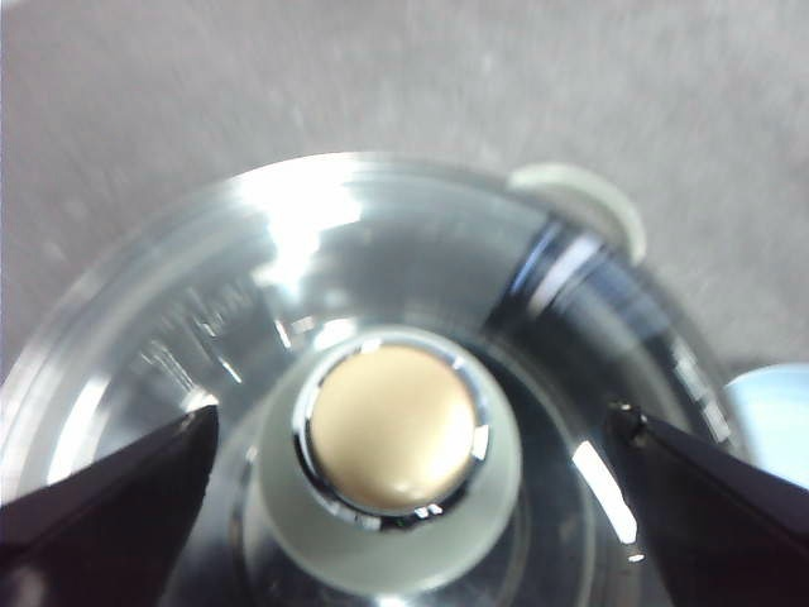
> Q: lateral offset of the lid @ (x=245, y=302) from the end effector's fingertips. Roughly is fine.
left by 66 mm
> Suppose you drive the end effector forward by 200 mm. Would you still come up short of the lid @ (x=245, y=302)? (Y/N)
N
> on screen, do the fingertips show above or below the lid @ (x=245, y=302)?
below
